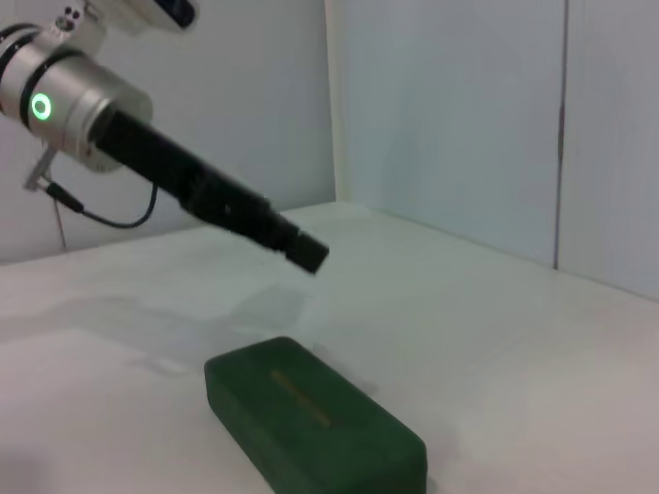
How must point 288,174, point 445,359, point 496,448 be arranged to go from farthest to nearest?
point 288,174 > point 445,359 > point 496,448

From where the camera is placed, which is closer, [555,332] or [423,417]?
[423,417]

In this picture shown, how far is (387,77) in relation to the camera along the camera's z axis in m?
0.807

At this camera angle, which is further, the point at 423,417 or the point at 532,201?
the point at 532,201

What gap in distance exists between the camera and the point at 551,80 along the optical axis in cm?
57.8

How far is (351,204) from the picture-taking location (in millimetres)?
973

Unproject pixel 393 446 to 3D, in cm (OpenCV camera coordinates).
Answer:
(3.1, 10.6, 33.5)

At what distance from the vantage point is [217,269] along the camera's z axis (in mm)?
721

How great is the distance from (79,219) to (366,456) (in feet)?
2.035

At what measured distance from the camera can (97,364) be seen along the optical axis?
515 mm

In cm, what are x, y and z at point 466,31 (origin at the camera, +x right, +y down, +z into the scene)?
(13.7, -22.8, 65.8)

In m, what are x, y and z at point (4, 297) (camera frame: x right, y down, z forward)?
(-0.348, 0.052, 0.661)

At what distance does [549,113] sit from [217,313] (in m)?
0.368

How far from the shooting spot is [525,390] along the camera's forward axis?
0.445 metres

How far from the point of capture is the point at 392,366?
490 millimetres

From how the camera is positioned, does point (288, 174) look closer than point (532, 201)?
No

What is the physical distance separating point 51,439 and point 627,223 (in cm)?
48.3

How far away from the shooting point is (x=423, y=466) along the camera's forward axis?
0.337 meters

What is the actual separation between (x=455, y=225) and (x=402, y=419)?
1.249 ft

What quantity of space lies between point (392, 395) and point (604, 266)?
25.8 cm

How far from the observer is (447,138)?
72.9 centimetres

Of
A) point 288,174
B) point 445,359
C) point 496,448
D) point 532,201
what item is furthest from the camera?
point 288,174

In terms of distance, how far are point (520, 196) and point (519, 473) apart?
0.350 meters
